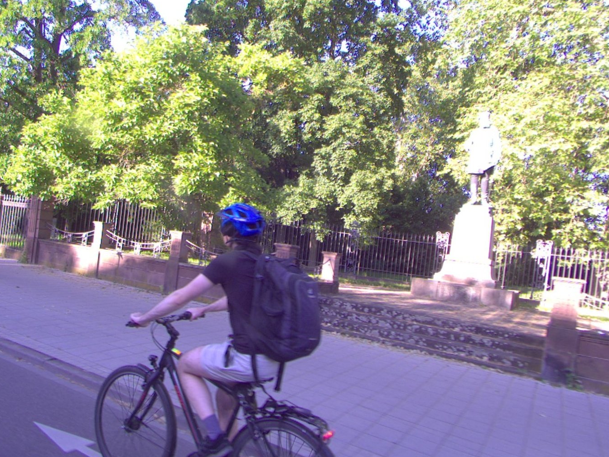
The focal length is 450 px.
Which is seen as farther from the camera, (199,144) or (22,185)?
(22,185)

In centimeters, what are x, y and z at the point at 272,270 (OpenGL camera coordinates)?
(-17, -21, -227)

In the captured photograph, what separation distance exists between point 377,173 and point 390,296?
12.8 metres

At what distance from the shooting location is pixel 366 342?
777 centimetres

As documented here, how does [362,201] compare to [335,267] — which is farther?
[362,201]

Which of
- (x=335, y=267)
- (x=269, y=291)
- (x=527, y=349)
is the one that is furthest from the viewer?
(x=335, y=267)

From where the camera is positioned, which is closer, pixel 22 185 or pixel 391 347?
pixel 391 347

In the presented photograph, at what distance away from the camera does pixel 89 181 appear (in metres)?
11.2

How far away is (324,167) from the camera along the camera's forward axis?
23921 mm

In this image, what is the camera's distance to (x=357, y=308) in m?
9.23

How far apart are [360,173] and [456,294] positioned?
11866 millimetres

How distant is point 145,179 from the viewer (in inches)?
409

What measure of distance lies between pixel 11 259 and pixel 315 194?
14.8m

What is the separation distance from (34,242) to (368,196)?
602 inches

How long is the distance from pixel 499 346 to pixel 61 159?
1083 cm

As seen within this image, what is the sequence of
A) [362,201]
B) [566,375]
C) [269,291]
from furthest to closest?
[362,201]
[566,375]
[269,291]

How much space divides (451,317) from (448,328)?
0.89m

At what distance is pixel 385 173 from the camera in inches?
945

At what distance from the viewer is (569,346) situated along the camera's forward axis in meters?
6.48

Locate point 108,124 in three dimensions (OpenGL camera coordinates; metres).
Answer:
(-4.63, 2.35, -10.46)

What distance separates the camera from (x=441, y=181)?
72982 millimetres

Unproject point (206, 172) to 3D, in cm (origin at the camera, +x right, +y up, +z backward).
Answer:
(-220, 121, -1003)

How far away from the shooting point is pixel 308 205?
945 inches
